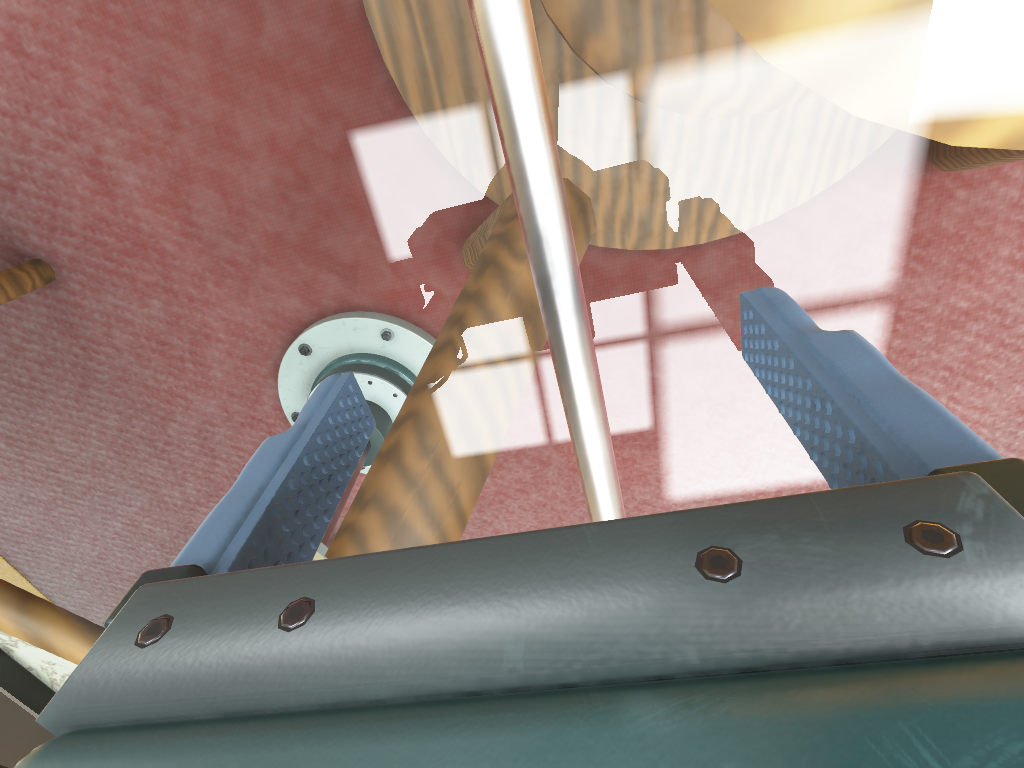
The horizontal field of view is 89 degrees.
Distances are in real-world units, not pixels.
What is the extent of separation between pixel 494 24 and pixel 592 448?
4.21 inches

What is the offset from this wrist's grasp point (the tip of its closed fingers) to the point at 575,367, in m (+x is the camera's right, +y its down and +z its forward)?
(0.009, 0.002, -0.012)

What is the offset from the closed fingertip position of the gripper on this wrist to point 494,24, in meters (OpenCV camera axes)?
(-0.012, -0.064, -0.051)

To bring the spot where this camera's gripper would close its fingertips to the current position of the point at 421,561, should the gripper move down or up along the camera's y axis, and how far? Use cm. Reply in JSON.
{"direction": "down", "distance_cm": 2.9}

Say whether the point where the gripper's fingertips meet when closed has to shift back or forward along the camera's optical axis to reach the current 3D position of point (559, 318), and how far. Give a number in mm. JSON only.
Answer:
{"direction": "back", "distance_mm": 19}

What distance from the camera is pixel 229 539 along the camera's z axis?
101mm

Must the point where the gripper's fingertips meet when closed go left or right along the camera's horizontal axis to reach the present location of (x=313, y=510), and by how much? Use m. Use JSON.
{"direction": "left", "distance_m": 0.055}

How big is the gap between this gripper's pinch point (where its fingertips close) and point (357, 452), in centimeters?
5.9

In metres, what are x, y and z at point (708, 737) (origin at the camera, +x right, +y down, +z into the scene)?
(0.016, 0.028, 0.042)

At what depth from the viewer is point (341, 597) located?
65mm

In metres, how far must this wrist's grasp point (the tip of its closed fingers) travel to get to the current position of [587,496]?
0.048

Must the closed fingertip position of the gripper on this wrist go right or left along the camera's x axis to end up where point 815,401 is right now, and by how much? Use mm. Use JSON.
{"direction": "right", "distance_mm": 49}

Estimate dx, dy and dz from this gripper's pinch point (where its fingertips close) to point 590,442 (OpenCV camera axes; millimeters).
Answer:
(15, 23, 1)

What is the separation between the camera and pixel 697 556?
57 millimetres

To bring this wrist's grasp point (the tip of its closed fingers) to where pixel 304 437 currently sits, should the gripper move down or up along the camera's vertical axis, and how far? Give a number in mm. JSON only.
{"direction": "down", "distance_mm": 19}

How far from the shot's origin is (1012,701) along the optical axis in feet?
0.129

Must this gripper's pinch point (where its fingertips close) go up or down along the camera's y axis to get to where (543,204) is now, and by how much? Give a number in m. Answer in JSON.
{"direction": "up", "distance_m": 0.035}

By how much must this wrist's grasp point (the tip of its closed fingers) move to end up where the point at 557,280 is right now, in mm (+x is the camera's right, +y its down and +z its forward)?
(3, -19, -25)
